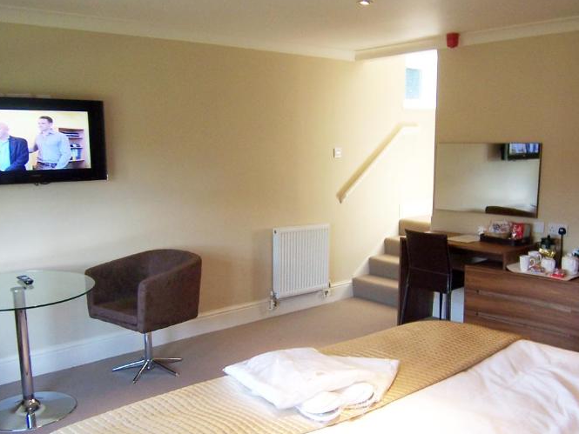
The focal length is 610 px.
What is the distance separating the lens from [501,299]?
4289 millimetres

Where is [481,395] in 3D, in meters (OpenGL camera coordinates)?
(0.71, -0.66, -2.20)

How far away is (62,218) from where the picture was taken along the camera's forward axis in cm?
424

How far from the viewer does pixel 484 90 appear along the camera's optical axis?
4.84m

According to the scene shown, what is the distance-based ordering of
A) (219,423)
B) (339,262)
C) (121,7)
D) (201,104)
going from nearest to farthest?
(219,423)
(121,7)
(201,104)
(339,262)

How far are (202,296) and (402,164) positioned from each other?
8.71 feet

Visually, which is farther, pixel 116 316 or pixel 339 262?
pixel 339 262

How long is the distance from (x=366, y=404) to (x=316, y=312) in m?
3.55

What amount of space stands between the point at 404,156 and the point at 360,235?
1.00 metres

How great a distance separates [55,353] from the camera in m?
4.22

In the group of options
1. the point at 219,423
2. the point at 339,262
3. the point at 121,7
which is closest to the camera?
the point at 219,423

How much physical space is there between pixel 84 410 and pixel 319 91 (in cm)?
341

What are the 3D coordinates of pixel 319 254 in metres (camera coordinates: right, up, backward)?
(0.28, -0.36, -5.72)

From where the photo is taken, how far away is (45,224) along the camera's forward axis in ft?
13.7

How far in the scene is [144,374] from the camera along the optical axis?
13.6 ft

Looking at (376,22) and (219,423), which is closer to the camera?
(219,423)

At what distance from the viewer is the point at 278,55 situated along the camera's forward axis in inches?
209

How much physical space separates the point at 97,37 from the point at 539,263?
3425 mm

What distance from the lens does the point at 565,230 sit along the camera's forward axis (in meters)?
4.38

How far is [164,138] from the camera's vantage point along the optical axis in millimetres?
4697

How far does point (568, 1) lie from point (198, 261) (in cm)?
286

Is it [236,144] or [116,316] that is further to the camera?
[236,144]

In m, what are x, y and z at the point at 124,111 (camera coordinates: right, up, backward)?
(-1.18, 0.75, -4.48)
